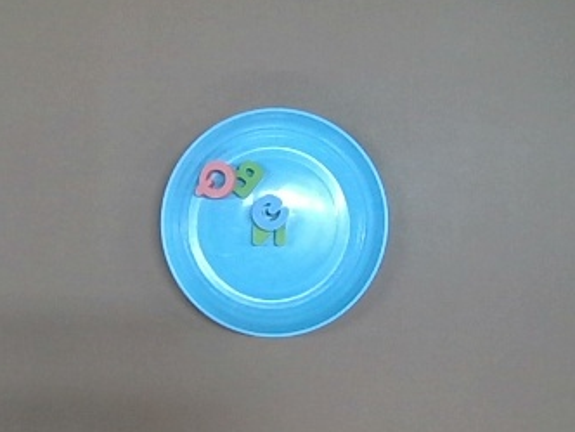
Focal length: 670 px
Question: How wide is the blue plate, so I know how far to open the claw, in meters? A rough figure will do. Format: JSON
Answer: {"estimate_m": 0.20}

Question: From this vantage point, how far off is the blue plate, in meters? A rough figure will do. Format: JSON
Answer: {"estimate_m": 0.60}

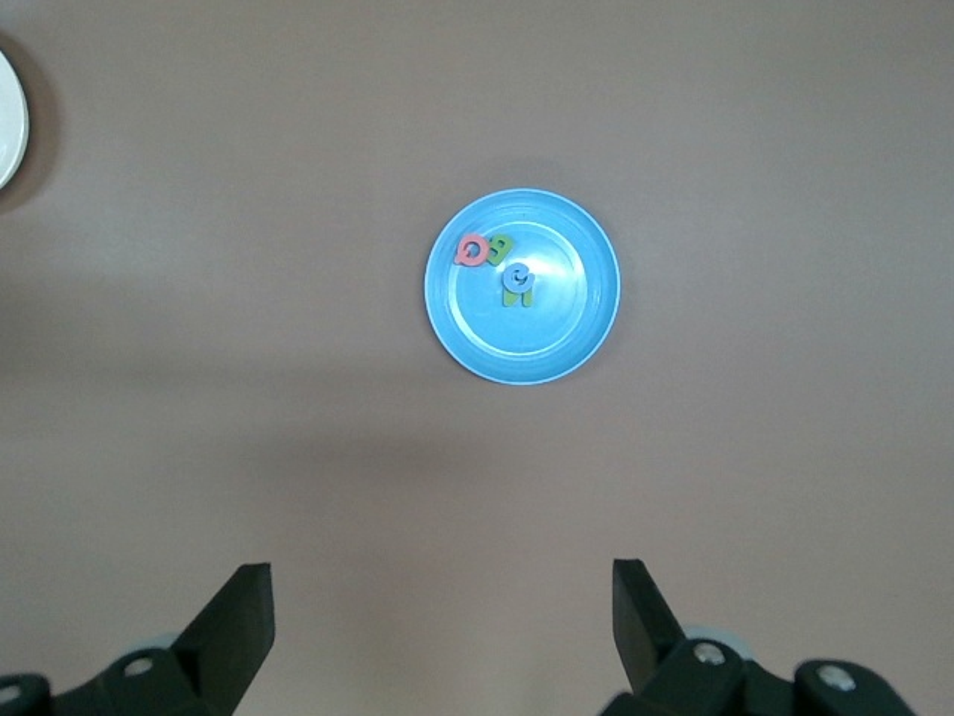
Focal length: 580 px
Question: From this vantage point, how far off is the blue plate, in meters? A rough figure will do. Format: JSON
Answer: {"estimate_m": 0.60}

